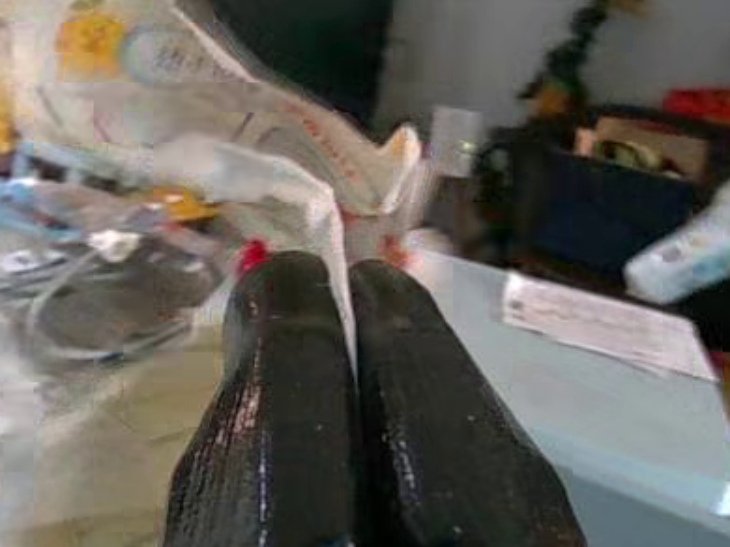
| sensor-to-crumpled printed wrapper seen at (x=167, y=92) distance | 11.9 centimetres |
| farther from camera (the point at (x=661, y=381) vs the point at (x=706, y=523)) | The point at (x=661, y=381) |
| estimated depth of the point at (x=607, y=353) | 123.8 centimetres |
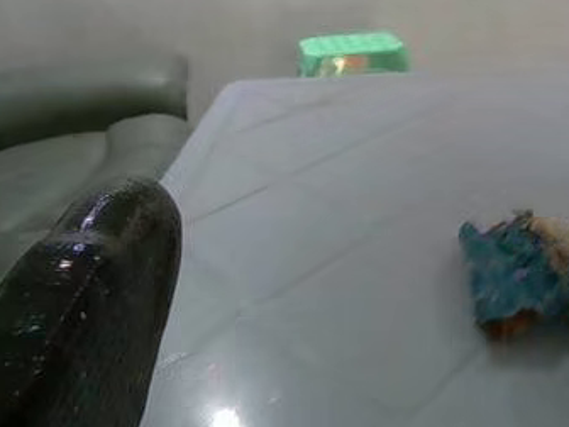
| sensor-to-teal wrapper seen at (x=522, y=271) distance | 32.7 centimetres |
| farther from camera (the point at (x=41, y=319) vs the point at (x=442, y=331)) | The point at (x=442, y=331) |
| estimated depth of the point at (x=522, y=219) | 37.3 centimetres |
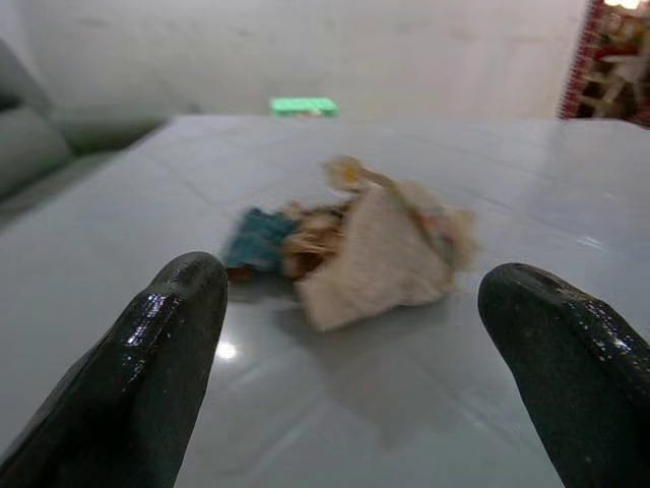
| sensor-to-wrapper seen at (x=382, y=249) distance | 22.3 centimetres |
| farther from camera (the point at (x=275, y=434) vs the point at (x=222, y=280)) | The point at (x=275, y=434) |
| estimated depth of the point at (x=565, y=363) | 7.4 centimetres |
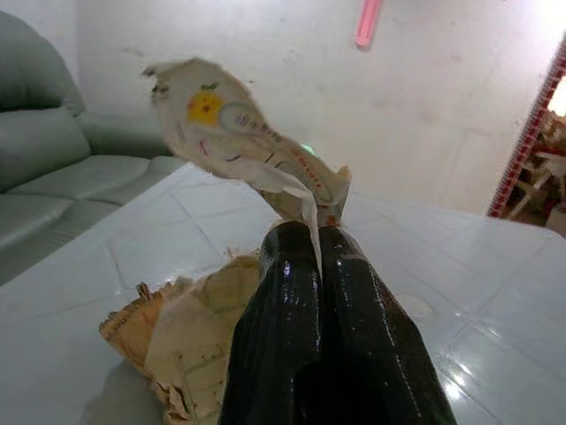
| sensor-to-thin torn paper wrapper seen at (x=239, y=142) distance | 10.9 centimetres |
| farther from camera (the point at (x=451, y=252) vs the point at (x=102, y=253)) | The point at (x=451, y=252) |
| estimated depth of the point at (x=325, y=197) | 10.6 centimetres |
